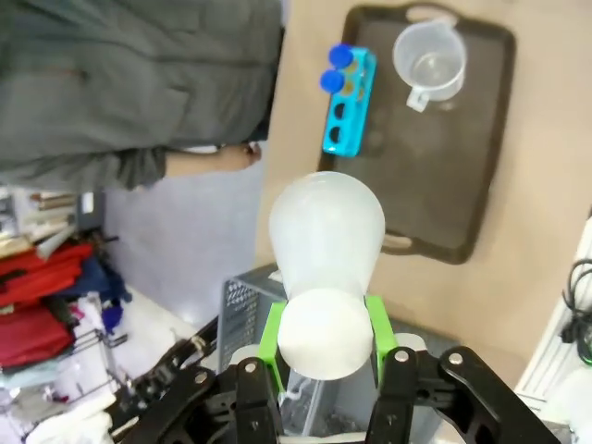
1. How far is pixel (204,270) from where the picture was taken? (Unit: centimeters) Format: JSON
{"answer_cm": 210.0}
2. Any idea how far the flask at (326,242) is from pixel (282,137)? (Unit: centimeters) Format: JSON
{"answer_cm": 48.8}
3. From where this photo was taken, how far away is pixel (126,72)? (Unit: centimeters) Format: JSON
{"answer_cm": 43.5}
